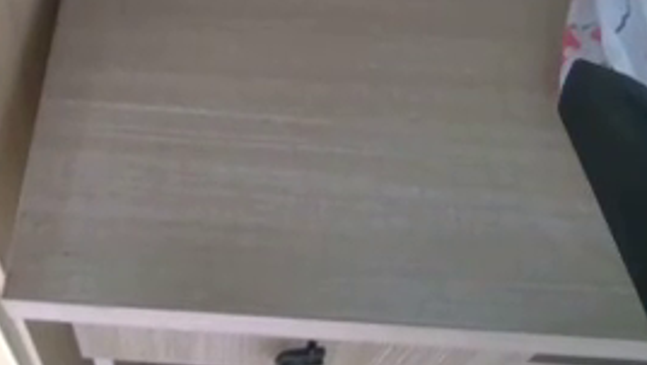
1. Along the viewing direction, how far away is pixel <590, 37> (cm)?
51.0 centimeters
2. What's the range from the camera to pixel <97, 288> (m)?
0.410 meters
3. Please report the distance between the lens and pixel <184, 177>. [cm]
45.2 centimeters
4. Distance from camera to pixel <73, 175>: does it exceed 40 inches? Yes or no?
No
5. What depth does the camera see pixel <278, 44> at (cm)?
51.1 centimeters
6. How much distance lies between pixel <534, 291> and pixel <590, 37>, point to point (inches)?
6.3 inches
